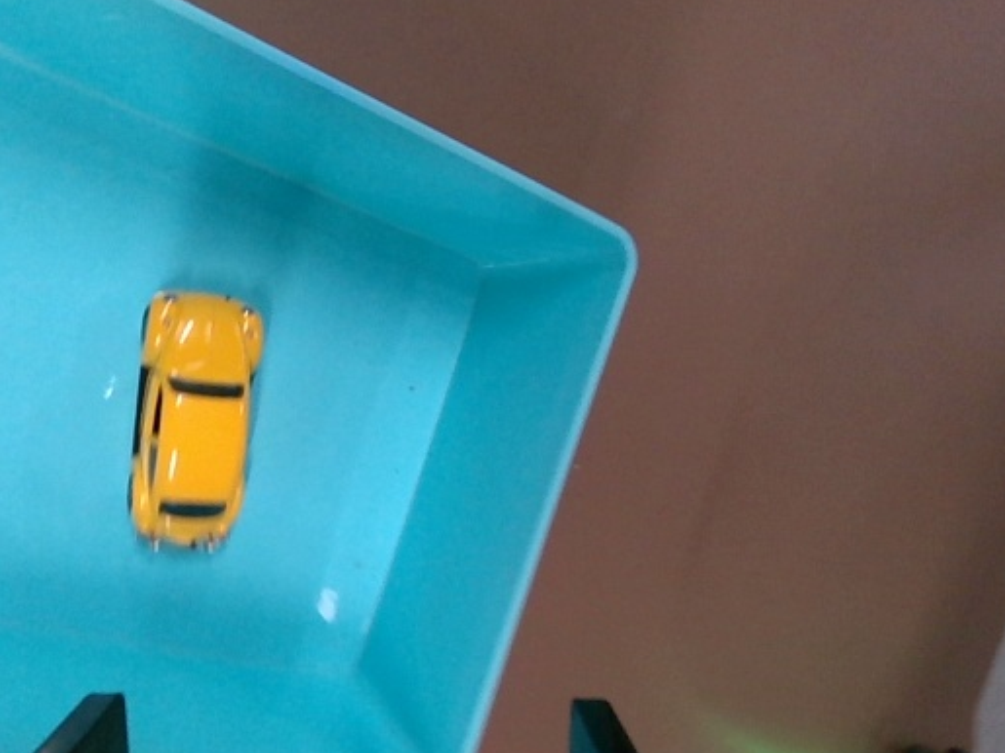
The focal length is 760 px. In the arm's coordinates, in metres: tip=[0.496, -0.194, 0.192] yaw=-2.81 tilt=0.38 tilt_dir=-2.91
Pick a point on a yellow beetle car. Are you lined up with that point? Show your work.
Yellow beetle car: pixel (200, 338)
Spot straight below the gripper: (223, 519)
Offset right in the image ≈ -0.006 m
Offset up in the image ≈ 0.079 m
Image right, in the arm's axes = (cos(yaw), sin(yaw)) = (cos(-2.81), sin(-2.81)) = (-0.946, -0.326)
Image up, in the arm's axes = (-sin(yaw), cos(yaw)) = (0.326, -0.946)
Move = offset right × image right + offset up × image up = -0.006 × (-0.946, -0.326) + 0.079 × (0.326, -0.946) = (0.031, -0.073) m
New position = tip + move = (0.496, -0.194) + (0.031, -0.073) = (0.527, -0.267) m
Length of the move = √(0.031² + (-0.073)²) = 0.079 m
Lined up (within 0.02 m)? 0.079 ≥ 0.02, so no
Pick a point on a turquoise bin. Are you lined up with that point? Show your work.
Turquoise bin: pixel (18, 149)
Spot straight below the gripper: (223, 519)
Offset right in the image ≈ -0.070 m
Offset up in the image ≈ 0.154 m
Image right, in the arm's axes = (cos(yaw), sin(yaw)) = (cos(-2.81), sin(-2.81)) = (-0.946, -0.326)
Image up, in the arm's axes = (-sin(yaw), cos(yaw)) = (0.326, -0.946)
Move = offset right × image right + offset up × image up = -0.070 × (-0.946, -0.326) + 0.154 × (0.326, -0.946) = (0.116, -0.123) m
New position = tip + move = (0.496, -0.194) + (0.116, -0.123) = (0.612, -0.317) m
Length of the move = √(0.116² + (-0.123)²) = 0.169 m
Lined up (within 0.02 m)? 0.169 ≥ 0.02, so no
